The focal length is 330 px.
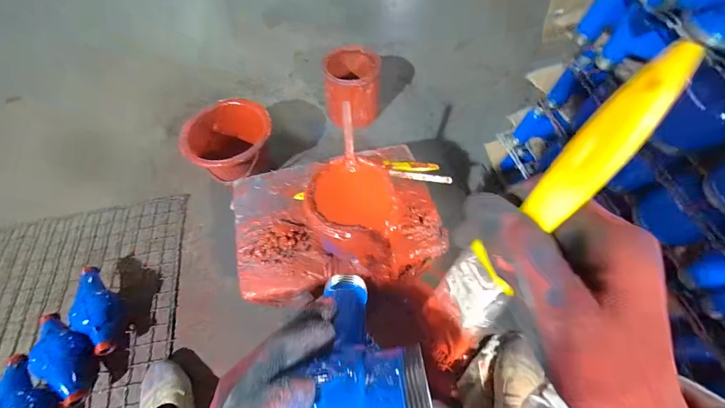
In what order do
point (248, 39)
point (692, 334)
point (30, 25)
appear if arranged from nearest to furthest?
1. point (692, 334)
2. point (30, 25)
3. point (248, 39)

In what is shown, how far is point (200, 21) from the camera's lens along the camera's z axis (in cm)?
133.1

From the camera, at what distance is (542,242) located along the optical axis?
5.34 inches

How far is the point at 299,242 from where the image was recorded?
2.000 feet

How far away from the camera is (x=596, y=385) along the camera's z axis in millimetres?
131

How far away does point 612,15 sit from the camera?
1.395ft

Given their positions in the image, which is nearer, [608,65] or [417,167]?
[608,65]

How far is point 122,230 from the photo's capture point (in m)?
0.895

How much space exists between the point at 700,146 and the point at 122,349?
1027 millimetres

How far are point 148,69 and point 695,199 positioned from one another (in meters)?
1.515

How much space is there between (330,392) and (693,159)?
0.489 meters

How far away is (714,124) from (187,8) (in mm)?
1569

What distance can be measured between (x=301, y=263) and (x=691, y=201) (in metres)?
0.559

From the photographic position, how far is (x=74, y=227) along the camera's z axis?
92.6cm

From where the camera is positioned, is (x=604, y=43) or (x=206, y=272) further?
(x=206, y=272)

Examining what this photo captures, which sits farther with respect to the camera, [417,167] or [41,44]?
[41,44]

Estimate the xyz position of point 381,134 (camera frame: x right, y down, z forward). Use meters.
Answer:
(0.063, -0.224, 1.048)

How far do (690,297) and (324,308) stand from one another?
50.6 cm

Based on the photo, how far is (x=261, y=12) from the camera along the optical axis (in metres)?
1.461

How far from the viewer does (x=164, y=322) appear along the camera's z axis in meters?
0.733

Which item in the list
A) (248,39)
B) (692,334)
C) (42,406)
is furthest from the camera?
(248,39)

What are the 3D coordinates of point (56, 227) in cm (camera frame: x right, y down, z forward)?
(-88.7, 6.8, 94.2)

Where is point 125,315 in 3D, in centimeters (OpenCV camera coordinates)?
(-52.9, 24.8, 72.5)
